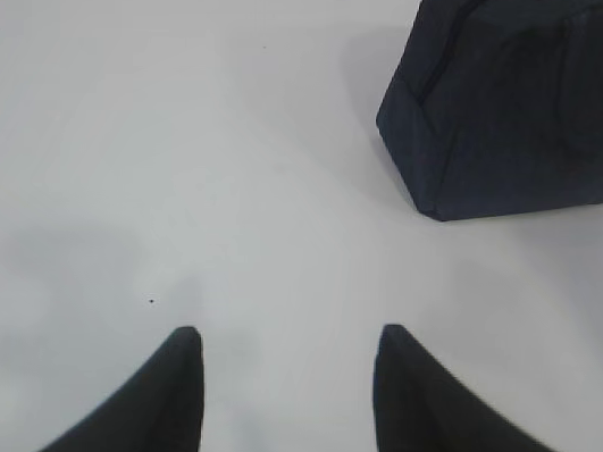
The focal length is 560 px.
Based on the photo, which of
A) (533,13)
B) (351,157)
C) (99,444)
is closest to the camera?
(99,444)

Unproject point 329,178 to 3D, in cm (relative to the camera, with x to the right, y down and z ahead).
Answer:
(2.7, -4.4, 52.4)

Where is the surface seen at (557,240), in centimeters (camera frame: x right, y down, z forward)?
(22.5, 1.2, 50.6)

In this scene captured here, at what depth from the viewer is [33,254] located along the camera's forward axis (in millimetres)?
437

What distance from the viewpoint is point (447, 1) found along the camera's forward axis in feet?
1.382

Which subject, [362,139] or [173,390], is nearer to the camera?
[173,390]

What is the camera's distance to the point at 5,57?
58.2cm

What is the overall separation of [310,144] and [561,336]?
0.273 meters

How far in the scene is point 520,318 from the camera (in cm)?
45.1

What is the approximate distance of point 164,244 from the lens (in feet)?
1.497

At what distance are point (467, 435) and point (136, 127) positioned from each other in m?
0.510

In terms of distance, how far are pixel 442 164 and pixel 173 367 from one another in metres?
0.386

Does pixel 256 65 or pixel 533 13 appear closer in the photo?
pixel 533 13

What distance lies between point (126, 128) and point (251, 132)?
0.121 m

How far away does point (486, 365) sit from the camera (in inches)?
16.62

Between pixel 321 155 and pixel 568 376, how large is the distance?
0.910 feet

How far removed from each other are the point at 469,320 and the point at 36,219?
0.360m

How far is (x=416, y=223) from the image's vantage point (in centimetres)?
50.1

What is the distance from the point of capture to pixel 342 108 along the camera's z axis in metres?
0.589

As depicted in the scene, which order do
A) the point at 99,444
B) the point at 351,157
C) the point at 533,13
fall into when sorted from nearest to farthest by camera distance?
1. the point at 99,444
2. the point at 533,13
3. the point at 351,157

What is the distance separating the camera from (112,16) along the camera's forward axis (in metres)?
0.648

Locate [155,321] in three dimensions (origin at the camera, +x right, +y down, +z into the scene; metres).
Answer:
(-0.109, 0.071, 0.413)
